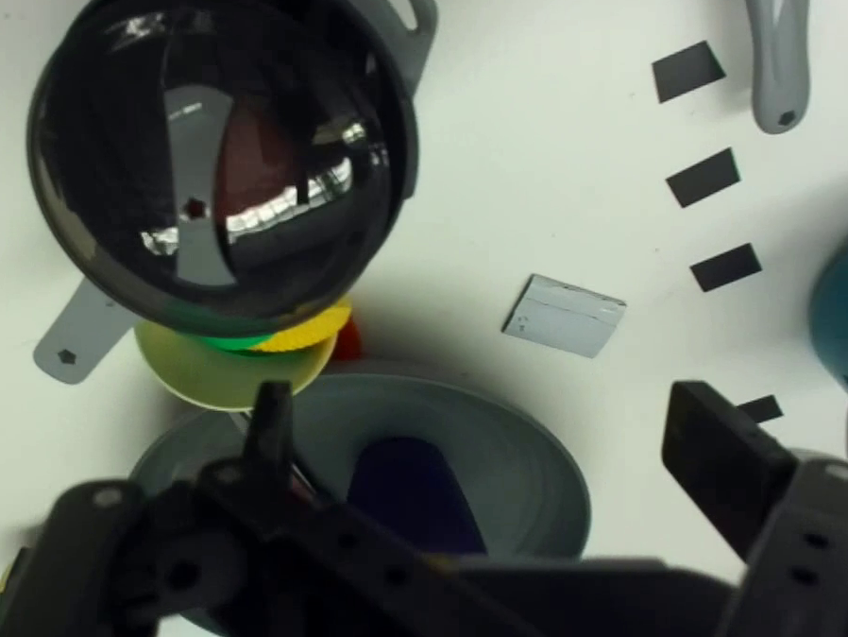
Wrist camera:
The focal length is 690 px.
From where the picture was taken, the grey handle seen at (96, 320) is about 265 millimeters away.
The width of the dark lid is 107 millimeters.
